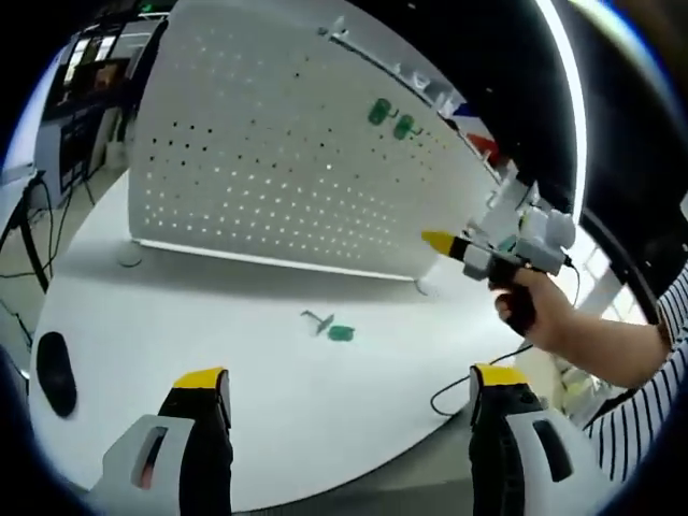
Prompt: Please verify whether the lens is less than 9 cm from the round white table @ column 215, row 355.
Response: no

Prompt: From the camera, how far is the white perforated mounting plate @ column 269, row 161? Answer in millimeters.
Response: Roughly 280 mm.

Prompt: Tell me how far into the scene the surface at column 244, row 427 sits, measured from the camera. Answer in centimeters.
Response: Roughly 18.5 cm from the viewpoint.

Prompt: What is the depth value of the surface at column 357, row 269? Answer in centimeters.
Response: Maybe 51.7 cm.

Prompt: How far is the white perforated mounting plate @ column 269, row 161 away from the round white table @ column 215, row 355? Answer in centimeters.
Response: It comes to 26.4 cm.

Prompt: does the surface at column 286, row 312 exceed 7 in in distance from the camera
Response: yes

